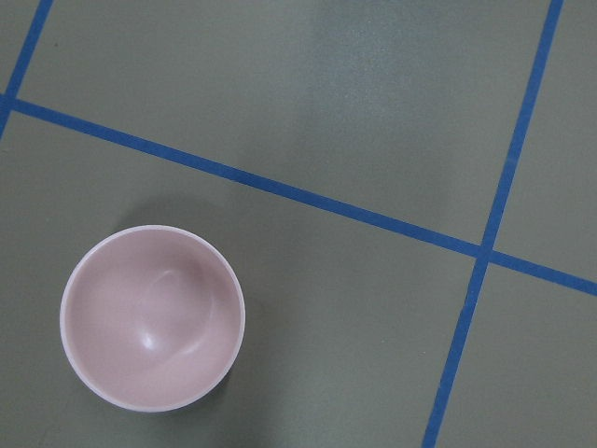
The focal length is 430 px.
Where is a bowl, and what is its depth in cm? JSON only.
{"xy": [152, 308], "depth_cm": 33.0}
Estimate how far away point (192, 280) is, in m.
0.333
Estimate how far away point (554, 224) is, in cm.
34.8
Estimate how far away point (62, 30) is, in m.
0.352
